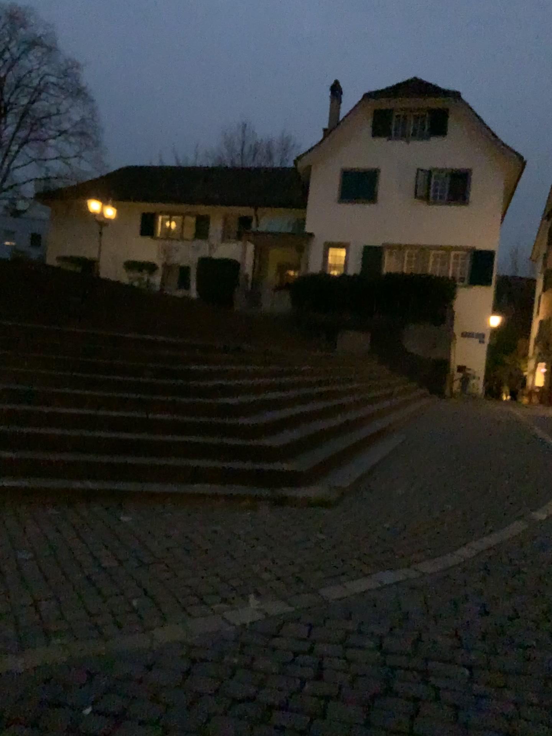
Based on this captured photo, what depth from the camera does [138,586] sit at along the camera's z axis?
3252 millimetres

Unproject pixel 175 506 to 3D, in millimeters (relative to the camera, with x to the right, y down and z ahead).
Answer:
(-750, 1100, 4625)

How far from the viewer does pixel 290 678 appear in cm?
250

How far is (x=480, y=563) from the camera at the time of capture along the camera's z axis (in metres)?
4.09

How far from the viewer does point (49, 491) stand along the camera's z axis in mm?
4578

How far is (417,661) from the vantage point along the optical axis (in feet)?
8.83

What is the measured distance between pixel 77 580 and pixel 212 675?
1106 millimetres

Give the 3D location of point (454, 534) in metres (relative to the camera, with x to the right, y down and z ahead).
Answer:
(1.35, 1.31, 4.61)

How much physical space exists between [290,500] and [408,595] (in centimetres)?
169

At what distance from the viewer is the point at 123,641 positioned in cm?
270

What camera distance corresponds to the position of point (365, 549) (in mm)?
4129

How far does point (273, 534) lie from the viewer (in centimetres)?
422

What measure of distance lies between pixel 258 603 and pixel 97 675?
38.5 inches

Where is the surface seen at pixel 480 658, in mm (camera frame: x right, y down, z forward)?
(925, 1345, 2766)

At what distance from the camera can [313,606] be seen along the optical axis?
3.19 meters
